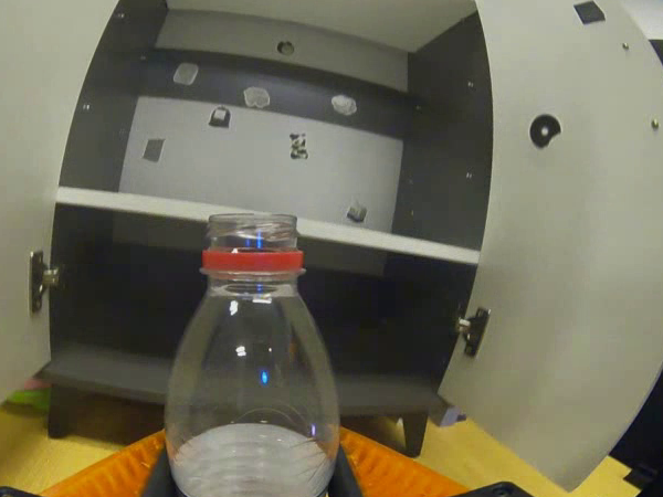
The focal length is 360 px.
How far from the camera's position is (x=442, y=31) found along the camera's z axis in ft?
1.658

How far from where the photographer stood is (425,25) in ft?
1.654

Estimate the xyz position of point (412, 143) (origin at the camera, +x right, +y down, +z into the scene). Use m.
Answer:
(0.155, -0.215, 0.610)

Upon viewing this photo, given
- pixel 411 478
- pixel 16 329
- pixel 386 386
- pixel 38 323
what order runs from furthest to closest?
pixel 386 386 → pixel 38 323 → pixel 16 329 → pixel 411 478

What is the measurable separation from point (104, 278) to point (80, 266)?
123mm

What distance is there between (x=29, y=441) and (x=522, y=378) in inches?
21.26

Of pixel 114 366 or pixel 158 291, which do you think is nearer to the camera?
pixel 114 366

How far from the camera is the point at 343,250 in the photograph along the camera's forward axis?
0.596 meters

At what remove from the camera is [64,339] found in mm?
302

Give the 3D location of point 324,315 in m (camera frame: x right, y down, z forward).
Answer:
(-0.010, 0.133, 0.611)

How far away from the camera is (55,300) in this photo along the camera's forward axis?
273 millimetres

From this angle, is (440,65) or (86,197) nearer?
(86,197)

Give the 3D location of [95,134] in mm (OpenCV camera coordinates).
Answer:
(-277, -165, 339)

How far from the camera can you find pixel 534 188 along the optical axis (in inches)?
12.50

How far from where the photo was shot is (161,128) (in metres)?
0.507

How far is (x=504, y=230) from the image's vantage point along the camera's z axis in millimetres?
358

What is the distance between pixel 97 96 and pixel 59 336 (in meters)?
0.320

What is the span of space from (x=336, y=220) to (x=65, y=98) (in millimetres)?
475

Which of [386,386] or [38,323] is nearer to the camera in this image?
[38,323]

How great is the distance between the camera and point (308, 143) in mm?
587

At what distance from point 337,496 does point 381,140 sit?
630mm

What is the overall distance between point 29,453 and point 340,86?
2.591ft

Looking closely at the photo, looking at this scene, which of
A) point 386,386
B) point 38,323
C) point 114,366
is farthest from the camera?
point 386,386
